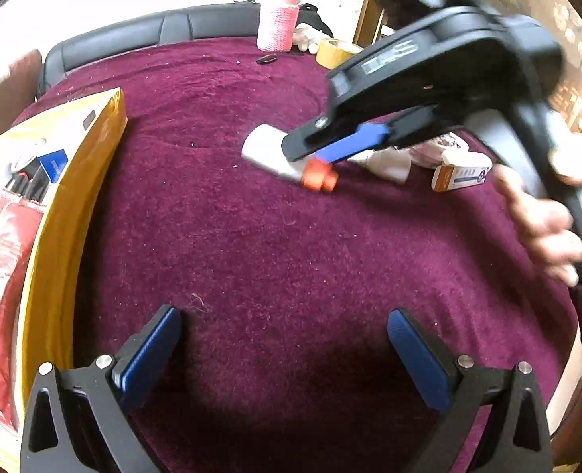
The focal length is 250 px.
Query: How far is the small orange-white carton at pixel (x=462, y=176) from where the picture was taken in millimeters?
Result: 217 millimetres
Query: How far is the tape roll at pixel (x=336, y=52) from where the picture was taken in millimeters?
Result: 373 millimetres
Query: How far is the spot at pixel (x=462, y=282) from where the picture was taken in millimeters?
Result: 153 millimetres
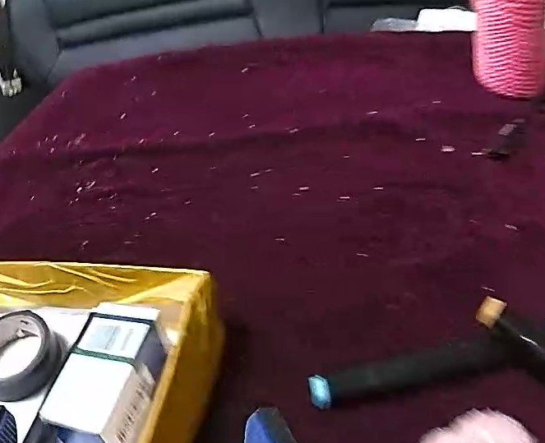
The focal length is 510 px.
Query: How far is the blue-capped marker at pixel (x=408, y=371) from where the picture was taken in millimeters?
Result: 236 millimetres
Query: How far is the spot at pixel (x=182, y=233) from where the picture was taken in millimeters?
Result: 358 millimetres
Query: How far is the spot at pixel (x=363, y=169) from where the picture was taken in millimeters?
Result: 390 millimetres
